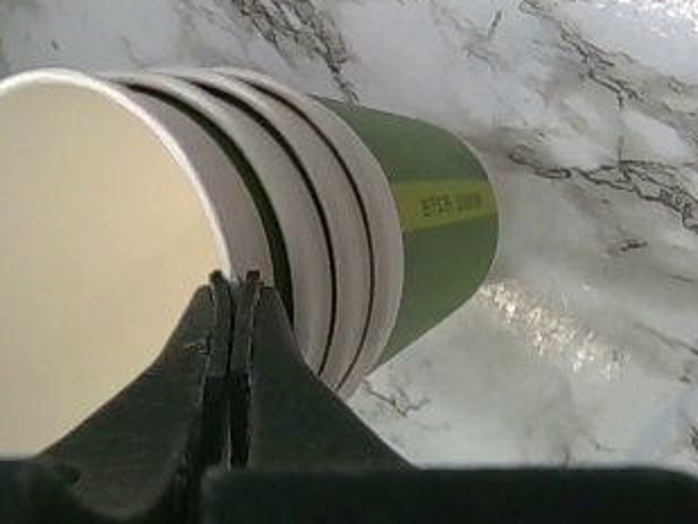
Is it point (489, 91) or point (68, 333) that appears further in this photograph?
point (489, 91)

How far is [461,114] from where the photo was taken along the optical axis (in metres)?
0.307

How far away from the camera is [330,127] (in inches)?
7.39

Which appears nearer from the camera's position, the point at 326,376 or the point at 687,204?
the point at 326,376

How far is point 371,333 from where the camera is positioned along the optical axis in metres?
0.195

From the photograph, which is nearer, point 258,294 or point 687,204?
point 258,294

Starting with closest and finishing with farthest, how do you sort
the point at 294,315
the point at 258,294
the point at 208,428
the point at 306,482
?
the point at 306,482 < the point at 208,428 < the point at 258,294 < the point at 294,315

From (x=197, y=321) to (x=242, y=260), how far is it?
2.2cm

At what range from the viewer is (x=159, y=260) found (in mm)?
212

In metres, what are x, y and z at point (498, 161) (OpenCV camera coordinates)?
(0.050, -0.034, 0.304)

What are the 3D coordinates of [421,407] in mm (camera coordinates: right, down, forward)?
(26, 53, 333)

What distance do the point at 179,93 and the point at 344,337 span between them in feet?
0.191

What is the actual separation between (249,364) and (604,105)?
8.27 inches

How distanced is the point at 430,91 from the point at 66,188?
0.152 m

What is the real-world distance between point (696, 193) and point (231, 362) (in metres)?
0.209

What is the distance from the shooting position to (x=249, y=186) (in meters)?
0.153

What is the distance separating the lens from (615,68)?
28.1 cm

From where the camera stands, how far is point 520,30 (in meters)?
0.293

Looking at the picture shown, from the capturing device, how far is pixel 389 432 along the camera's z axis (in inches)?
13.43

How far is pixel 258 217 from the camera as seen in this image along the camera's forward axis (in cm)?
15.2

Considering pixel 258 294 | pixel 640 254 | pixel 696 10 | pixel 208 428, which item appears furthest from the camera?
pixel 640 254

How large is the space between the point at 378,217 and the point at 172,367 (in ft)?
0.301

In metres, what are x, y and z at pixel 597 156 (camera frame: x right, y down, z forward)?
(0.079, -0.034, 0.289)
